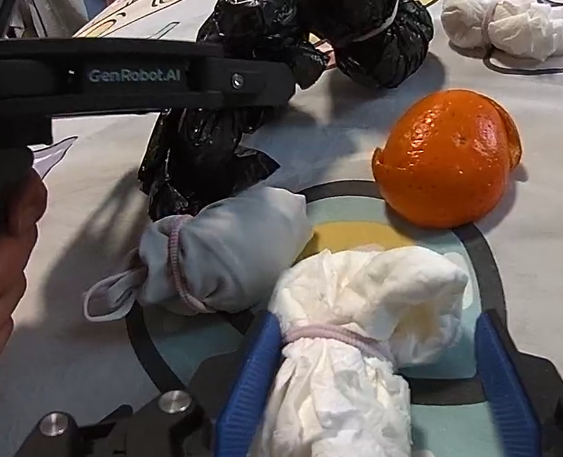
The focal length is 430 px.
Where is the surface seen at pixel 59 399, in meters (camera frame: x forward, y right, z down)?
(0.158, -0.099, 0.072)

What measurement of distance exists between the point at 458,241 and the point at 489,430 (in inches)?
2.79

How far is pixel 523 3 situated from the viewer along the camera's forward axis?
0.594ft

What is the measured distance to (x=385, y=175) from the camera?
6.12 inches

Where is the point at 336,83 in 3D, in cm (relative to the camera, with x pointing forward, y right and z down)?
(22.9, 2.9, -8.0)

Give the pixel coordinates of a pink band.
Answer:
(337,333)

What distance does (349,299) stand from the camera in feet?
0.37

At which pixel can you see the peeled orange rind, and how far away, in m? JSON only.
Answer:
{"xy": [451, 158], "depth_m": 0.142}

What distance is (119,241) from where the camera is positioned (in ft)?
0.67

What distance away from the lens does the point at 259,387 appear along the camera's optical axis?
0.321ft

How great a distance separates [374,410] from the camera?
0.309 ft

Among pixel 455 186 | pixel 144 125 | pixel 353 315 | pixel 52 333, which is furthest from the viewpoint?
pixel 144 125

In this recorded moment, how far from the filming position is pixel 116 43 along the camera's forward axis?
0.330ft

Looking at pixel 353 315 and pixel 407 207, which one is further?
pixel 407 207

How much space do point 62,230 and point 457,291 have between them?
210 millimetres

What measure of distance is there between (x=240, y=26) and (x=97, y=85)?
3.28 inches

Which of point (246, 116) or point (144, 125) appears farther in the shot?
point (144, 125)

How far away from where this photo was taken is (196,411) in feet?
0.26
